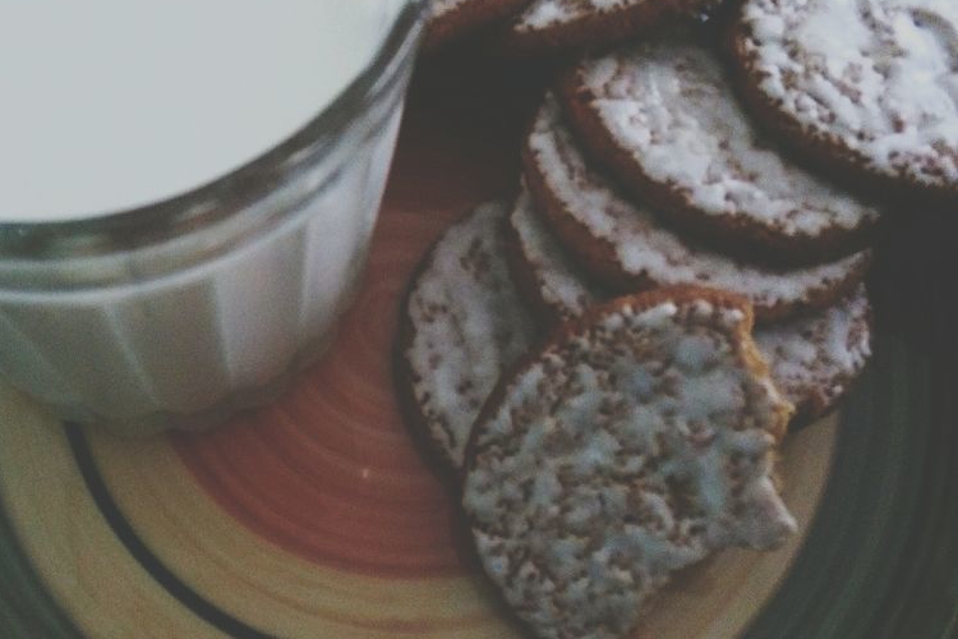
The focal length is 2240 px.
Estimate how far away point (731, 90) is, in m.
0.366
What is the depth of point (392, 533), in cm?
35.6
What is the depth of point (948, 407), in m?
0.357
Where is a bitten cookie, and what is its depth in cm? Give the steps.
Pixel: (623, 465)
Opposite edges: (521, 616), (735, 299)
Size in the image = sqrt((735 - 521)^2 + (616 - 299)^2) = 382 px
Physical size: about 5.8 cm
Depth = focal length * physical size / size in the image = 2240 * 5.8 / 382 = 34.0 cm
